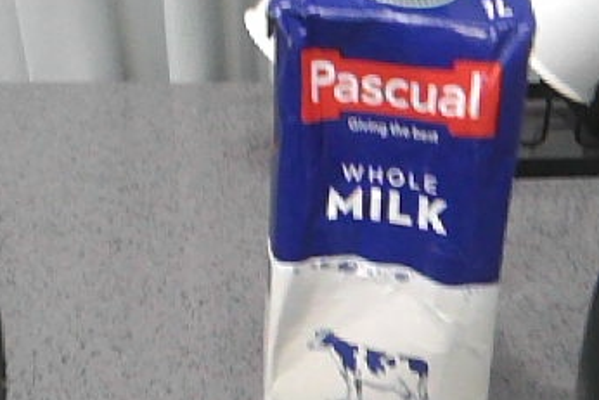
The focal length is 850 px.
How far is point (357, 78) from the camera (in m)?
0.237
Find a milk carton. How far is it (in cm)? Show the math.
Location: (402, 18)
Edge pixels: (270, 229), (502, 233)
Span in the image = √((502 - 270)² + (233 - 229)²) = 232 px
True span ≈ 6.8 cm
Depth = focal length · true span / span in the image = 850 · 6.8 / 232 = 24.9 cm
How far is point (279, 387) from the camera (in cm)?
28.2
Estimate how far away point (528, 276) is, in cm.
45.3
